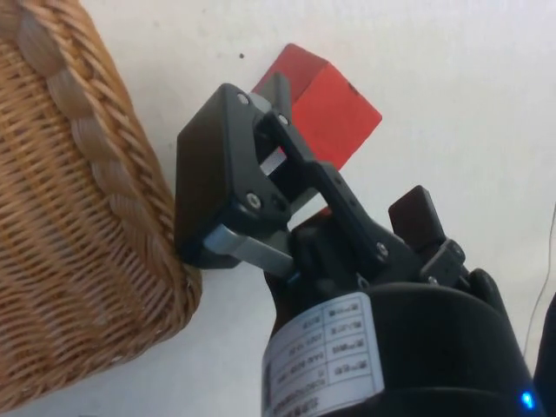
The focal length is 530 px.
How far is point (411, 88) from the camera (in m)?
0.34
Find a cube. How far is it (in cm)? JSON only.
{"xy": [326, 108], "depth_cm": 27.3}
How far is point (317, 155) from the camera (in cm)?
28.1
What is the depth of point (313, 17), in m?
0.29
